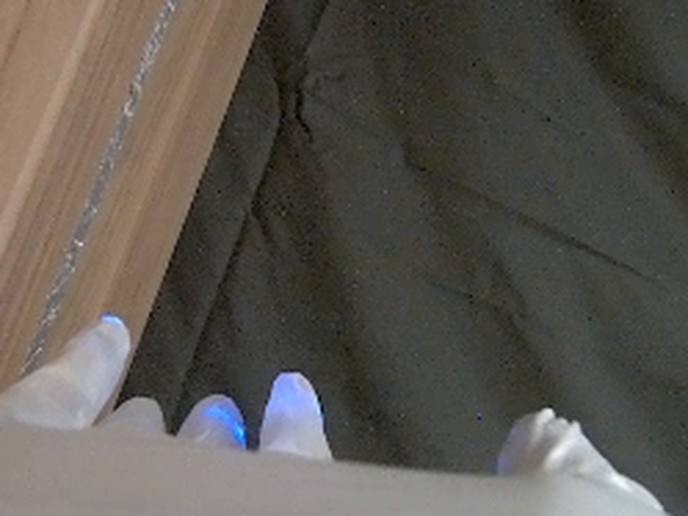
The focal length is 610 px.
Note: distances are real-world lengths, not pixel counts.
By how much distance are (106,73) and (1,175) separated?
0.082 meters

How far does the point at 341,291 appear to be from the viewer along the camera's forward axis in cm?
57.4

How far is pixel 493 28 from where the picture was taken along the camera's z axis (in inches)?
26.60

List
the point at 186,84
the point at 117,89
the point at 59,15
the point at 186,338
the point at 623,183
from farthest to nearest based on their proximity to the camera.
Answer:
the point at 623,183
the point at 186,338
the point at 186,84
the point at 117,89
the point at 59,15

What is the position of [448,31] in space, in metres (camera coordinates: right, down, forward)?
(0.096, -0.200, 0.664)

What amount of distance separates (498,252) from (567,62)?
199mm

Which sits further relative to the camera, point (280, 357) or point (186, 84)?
point (280, 357)

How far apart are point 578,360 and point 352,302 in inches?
8.80

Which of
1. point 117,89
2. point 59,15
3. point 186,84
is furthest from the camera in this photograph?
point 186,84

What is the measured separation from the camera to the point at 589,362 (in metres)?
0.616

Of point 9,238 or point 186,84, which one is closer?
point 9,238

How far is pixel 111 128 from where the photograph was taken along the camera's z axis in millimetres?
288

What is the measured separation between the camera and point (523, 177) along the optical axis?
64.5 centimetres

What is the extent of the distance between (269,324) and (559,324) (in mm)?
278

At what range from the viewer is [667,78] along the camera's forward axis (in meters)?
0.707

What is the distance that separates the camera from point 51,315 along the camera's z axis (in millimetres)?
283

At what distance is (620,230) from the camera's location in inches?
25.79

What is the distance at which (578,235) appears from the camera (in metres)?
0.643

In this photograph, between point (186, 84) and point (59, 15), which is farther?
point (186, 84)

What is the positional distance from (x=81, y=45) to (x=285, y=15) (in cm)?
41.8

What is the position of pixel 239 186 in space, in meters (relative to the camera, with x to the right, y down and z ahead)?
(-0.101, -0.059, 0.573)

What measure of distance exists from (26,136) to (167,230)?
10.86 inches

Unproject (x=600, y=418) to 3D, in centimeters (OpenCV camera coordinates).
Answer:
(23.7, 14.4, 60.5)
